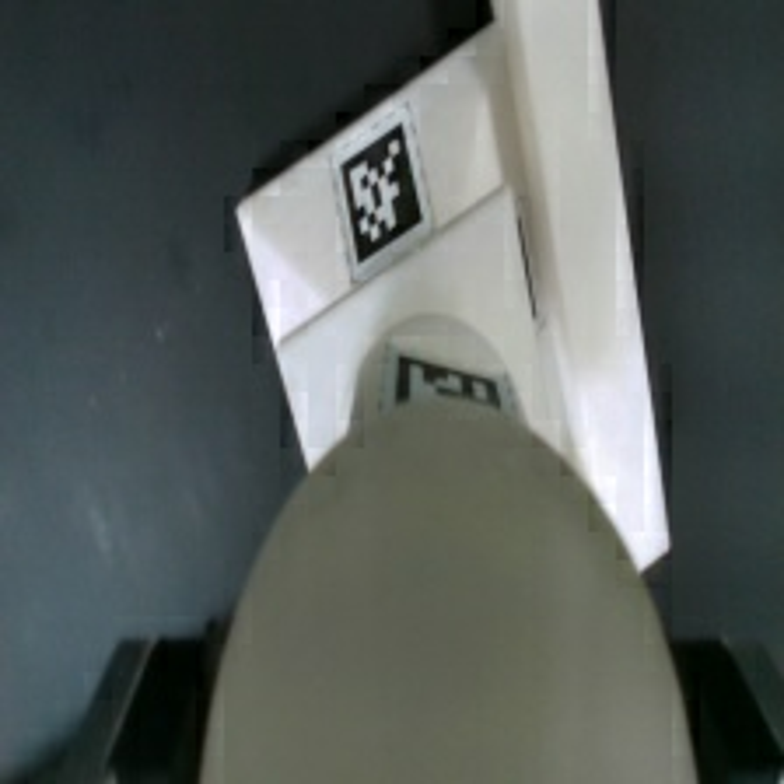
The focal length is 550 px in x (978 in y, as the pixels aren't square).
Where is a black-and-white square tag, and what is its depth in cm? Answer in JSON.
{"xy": [386, 211], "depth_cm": 15.9}
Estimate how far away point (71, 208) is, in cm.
17.5
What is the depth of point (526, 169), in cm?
16.3
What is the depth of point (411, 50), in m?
0.172
